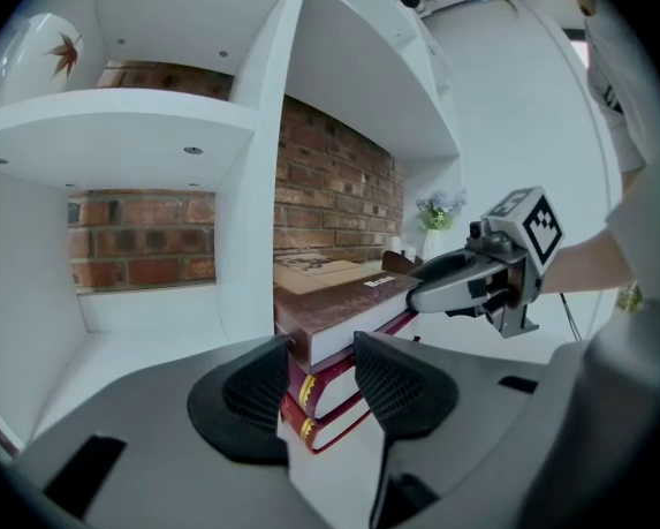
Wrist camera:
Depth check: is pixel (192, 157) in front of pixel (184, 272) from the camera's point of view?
Yes.
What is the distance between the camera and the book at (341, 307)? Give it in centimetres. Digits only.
11.1
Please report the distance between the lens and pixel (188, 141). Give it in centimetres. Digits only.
8.0
